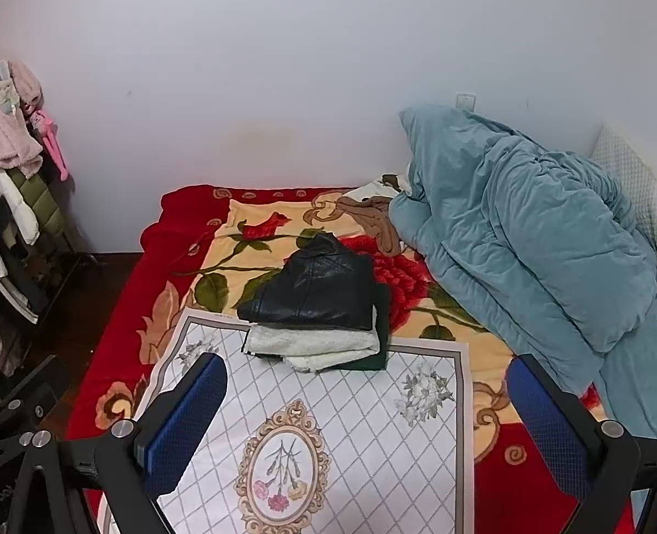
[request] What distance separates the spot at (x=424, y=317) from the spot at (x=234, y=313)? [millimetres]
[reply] Somewhere around 552 mm.
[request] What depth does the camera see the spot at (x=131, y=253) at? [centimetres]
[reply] Roughly 176.3 cm from the viewpoint.
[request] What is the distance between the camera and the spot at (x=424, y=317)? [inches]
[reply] I'd estimate 36.9 in.
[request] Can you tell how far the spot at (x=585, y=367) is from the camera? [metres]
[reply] Maybe 0.658 m.
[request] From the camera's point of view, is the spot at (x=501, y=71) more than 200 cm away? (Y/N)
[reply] N.
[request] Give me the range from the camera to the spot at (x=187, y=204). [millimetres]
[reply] Estimated at 1352 mm.
